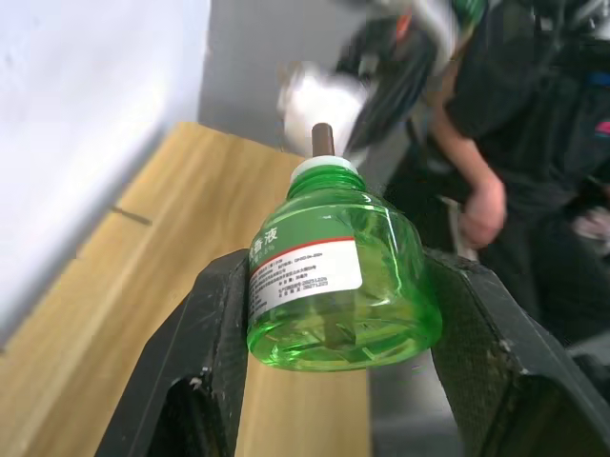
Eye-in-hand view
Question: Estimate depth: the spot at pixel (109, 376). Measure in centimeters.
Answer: I'd say 30.8 cm.

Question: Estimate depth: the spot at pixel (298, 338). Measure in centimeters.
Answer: I'd say 7.7 cm.

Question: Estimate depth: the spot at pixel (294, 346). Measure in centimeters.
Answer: I'd say 8.0 cm.

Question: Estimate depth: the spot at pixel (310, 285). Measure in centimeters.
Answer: I'd say 7.2 cm.

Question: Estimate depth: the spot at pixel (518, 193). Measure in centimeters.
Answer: I'd say 89.0 cm.

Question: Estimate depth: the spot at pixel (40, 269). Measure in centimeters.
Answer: I'd say 35.5 cm.

